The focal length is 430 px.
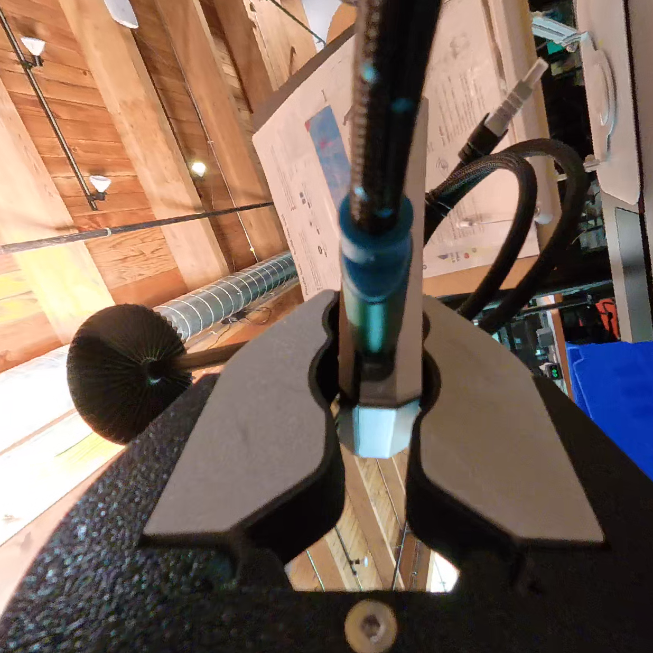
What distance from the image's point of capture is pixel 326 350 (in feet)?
0.334

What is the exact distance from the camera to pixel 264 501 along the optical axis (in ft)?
0.222

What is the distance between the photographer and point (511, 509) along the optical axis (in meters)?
0.062

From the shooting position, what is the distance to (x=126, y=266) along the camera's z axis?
3.355 meters

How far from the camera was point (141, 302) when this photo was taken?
11.116 ft

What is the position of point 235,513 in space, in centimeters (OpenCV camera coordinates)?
(-1.3, 2.9, 6.7)

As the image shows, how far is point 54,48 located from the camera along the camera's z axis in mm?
3246

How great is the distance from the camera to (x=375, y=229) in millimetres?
65

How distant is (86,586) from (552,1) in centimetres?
213.6

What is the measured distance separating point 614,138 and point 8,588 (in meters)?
2.336

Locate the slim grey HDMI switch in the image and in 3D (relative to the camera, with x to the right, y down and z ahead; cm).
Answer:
(381, 410), at (1.2, 1.8, 8.9)

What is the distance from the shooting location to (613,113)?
1.357 ft

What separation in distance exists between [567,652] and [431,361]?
2.31 inches

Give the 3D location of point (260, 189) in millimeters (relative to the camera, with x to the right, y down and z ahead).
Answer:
(-660, -1450, 4690)

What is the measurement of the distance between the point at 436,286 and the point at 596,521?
1.569 ft
